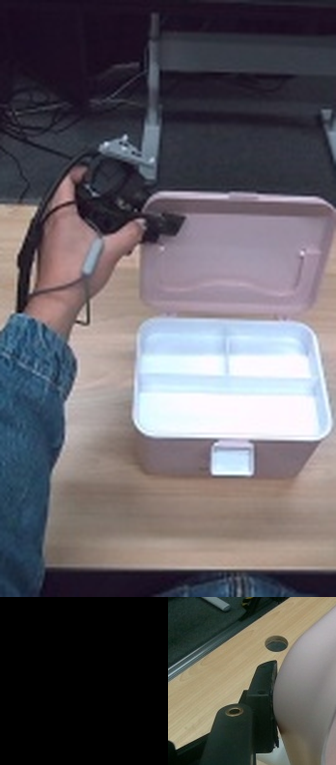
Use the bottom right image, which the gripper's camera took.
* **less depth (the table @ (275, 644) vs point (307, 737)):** Point (307, 737).
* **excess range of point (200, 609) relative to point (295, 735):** 1.559 m.
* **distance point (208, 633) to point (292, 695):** 1.471 m.
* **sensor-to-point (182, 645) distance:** 1.430 m.
